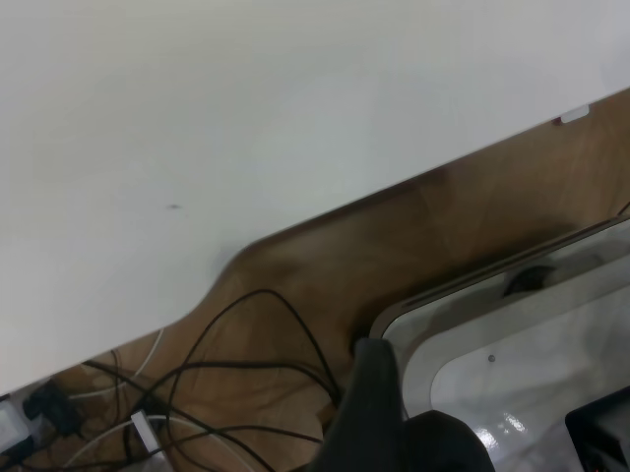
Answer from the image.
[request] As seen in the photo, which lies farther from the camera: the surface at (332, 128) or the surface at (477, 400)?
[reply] The surface at (477, 400)
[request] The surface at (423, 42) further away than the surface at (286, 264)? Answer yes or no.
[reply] No
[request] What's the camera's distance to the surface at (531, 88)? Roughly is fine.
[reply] 13 inches
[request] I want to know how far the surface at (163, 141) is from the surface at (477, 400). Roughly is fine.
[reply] 24 inches
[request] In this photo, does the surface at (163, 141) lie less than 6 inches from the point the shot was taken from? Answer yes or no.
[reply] No
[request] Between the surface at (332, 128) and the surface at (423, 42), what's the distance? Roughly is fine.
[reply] 3 inches
